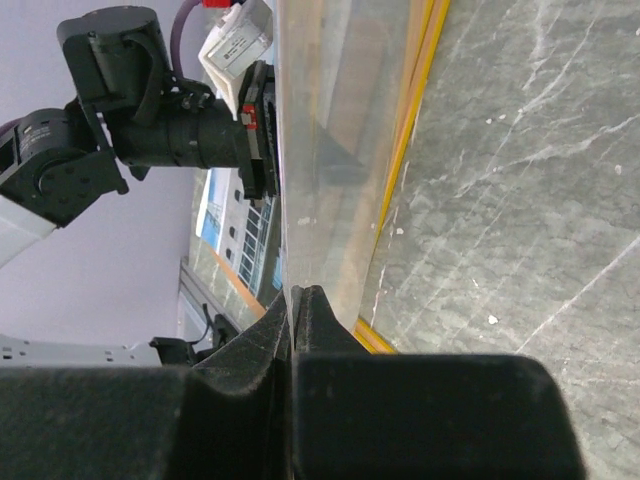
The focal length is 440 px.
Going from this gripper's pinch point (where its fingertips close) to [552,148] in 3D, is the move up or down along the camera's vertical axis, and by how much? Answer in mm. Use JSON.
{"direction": "up", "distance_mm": 77}

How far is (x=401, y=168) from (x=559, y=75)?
144 millimetres

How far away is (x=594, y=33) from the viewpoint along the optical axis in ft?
0.83

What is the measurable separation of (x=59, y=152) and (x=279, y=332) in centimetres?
29.3

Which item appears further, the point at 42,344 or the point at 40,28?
the point at 40,28

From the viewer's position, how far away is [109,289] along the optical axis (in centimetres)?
80.7

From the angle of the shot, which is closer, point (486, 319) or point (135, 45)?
point (135, 45)

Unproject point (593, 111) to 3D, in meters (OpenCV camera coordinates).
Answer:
(0.165, -0.077, 0.258)

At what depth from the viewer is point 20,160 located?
0.31 m

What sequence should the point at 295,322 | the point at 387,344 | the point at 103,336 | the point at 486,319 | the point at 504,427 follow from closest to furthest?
1. the point at 504,427
2. the point at 295,322
3. the point at 486,319
4. the point at 387,344
5. the point at 103,336

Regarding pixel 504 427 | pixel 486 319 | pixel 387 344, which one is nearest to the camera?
pixel 504 427

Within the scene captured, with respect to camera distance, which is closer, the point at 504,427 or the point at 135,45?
the point at 504,427

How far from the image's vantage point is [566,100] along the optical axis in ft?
0.89

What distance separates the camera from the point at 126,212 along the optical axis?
2.522 ft

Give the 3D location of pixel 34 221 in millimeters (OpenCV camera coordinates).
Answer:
(-218, -14, 329)

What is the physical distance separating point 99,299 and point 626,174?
32.34 inches

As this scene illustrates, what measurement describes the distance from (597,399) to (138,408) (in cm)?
31.2

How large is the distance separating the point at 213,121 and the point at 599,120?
0.26m

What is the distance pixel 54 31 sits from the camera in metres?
0.62

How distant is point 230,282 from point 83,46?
17.66 inches

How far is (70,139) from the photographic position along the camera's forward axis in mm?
318

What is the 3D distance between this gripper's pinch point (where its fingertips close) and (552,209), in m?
0.21

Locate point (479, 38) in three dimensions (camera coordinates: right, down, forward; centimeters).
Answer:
(11.7, -14.8, 31.6)

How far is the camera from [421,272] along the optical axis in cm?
37.6

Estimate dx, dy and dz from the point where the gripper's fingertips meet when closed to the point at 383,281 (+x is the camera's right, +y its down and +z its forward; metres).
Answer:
(0.065, 0.021, 0.264)

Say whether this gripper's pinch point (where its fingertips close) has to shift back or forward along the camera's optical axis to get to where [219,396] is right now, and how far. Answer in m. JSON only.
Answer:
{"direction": "back", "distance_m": 0.108}

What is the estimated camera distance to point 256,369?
0.07 m
